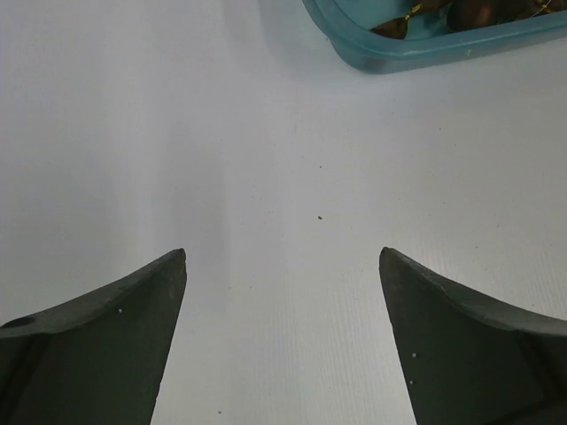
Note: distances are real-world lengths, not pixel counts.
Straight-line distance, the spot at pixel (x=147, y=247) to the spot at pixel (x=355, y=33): 0.264 m.
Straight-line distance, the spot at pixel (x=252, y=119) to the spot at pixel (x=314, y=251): 0.145 m.
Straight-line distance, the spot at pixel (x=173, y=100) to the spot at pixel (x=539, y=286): 0.407 m.
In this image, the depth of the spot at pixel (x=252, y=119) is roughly 0.348 m.
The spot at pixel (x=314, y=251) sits 0.333 m from the camera.
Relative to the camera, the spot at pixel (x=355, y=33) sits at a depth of 0.277 m.
